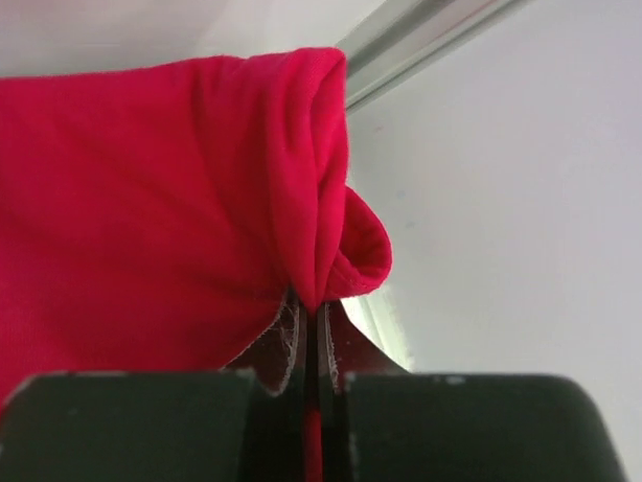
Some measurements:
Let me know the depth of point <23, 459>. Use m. roughly 0.030 m
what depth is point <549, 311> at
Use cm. roughly 19.6 cm
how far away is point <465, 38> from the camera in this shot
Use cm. roughly 18.7 cm
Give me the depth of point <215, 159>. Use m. roughly 0.140 m
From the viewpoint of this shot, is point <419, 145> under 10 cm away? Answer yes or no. no
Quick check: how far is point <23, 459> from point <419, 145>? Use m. roughly 0.214 m
